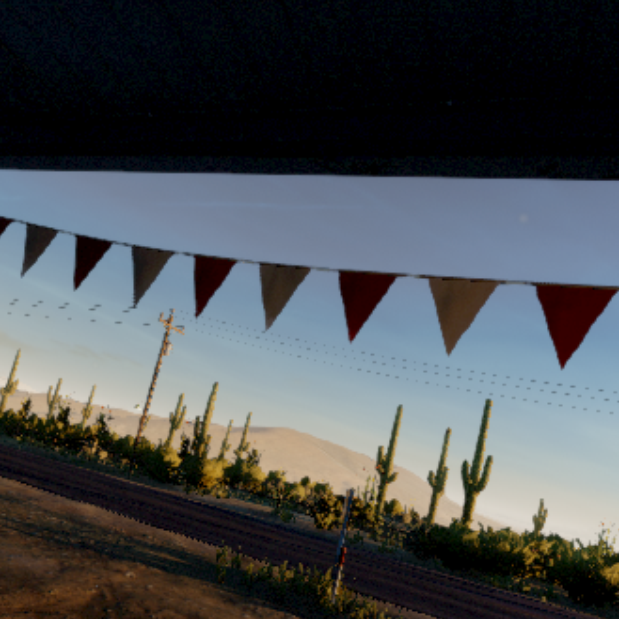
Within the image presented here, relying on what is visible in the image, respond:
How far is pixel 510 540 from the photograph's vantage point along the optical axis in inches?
835

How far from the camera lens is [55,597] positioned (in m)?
5.95

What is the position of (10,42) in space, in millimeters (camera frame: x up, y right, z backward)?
(1701, -1943, -3790)

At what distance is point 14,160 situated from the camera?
4776 mm

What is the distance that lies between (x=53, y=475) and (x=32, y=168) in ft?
48.6

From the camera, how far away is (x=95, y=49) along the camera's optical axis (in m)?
3.72

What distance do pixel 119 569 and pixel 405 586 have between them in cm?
730

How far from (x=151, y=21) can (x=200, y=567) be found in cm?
856

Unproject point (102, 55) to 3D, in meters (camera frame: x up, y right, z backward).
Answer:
(1.56, -1.32, -3.76)

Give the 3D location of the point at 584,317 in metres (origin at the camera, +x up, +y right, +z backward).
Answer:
(-0.06, 1.23, -3.04)

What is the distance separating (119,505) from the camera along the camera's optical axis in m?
13.9

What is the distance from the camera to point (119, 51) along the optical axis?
3.70 metres

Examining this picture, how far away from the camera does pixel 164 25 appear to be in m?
3.41

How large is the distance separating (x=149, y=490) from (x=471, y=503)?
28872 mm

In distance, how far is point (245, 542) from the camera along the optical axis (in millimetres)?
13062

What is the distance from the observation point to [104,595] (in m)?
6.52
